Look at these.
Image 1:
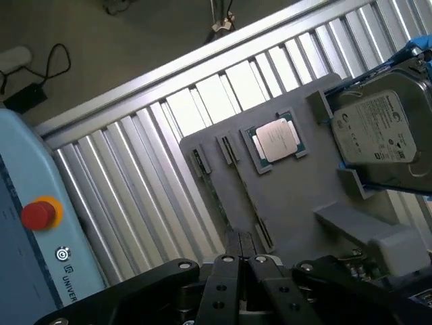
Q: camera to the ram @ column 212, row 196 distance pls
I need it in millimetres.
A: 323 mm
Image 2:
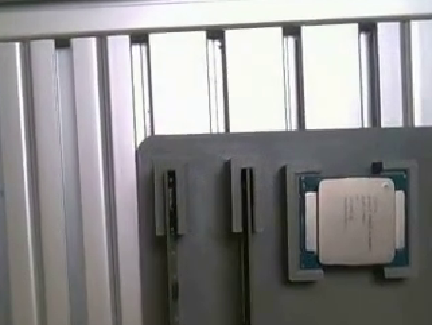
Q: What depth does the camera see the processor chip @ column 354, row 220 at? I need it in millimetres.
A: 264 mm
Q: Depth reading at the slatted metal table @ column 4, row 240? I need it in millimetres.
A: 273 mm
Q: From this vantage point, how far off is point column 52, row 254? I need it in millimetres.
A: 273 mm
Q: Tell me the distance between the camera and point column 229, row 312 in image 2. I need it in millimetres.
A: 268 mm
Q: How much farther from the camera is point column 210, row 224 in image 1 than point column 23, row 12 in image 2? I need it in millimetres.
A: 45 mm
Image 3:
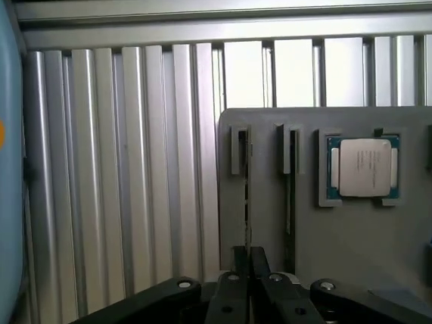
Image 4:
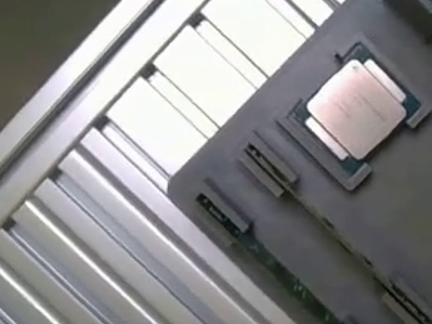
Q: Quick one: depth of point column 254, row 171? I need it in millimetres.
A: 302 mm
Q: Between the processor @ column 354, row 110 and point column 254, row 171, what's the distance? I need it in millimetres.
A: 62 mm
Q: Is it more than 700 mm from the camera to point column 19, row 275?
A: no
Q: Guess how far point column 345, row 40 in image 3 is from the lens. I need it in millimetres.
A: 236 mm
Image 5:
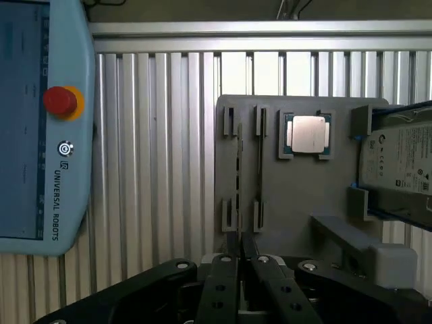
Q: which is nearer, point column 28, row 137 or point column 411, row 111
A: point column 411, row 111
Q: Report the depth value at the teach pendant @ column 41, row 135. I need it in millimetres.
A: 292 mm
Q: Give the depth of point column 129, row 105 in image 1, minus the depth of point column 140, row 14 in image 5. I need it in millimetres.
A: -831 mm
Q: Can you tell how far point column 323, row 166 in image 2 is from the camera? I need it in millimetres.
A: 279 mm
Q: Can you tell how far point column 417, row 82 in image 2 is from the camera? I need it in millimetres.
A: 297 mm
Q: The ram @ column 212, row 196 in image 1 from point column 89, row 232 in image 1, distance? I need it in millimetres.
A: 164 mm
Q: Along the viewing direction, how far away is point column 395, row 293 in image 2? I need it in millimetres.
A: 276 mm
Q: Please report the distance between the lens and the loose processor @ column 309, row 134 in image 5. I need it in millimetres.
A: 305 mm
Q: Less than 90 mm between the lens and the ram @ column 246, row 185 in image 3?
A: no
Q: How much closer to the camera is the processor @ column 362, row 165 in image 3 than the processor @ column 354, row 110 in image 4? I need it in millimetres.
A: 92 mm
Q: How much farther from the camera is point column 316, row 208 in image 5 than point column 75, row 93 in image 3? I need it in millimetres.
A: 78 mm
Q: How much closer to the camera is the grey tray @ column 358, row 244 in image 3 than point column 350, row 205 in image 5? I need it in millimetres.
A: 89 mm
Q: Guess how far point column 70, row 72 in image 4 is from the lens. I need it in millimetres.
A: 349 mm
